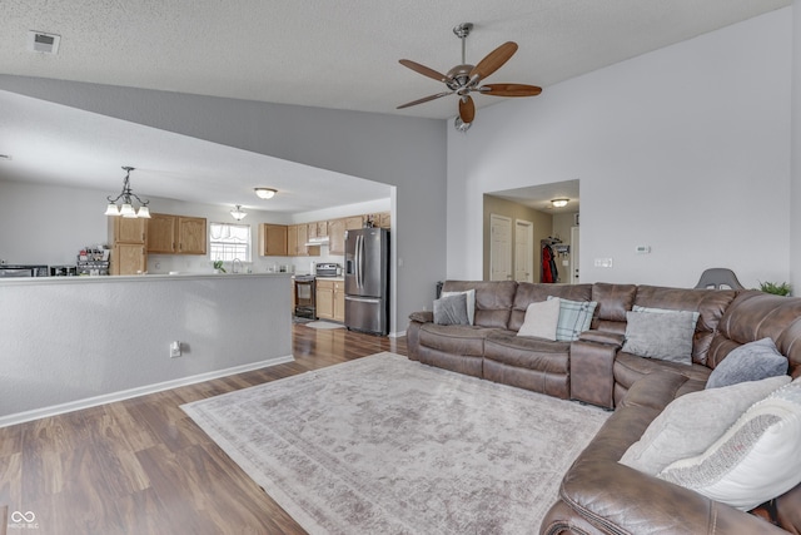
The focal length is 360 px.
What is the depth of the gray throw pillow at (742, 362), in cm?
160.3
